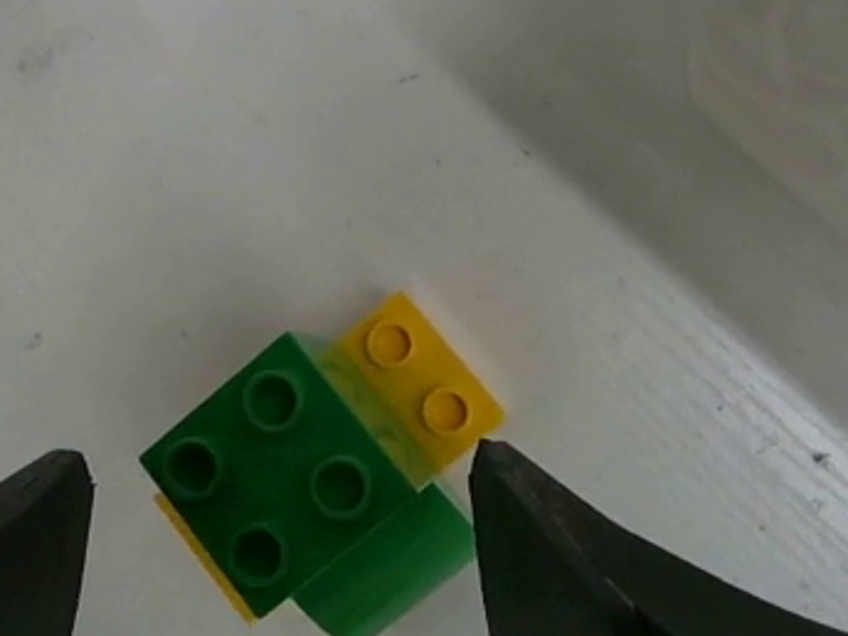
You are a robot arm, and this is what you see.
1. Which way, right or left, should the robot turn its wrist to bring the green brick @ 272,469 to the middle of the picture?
Left.
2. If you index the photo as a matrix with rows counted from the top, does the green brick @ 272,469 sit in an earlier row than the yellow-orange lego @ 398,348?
No.
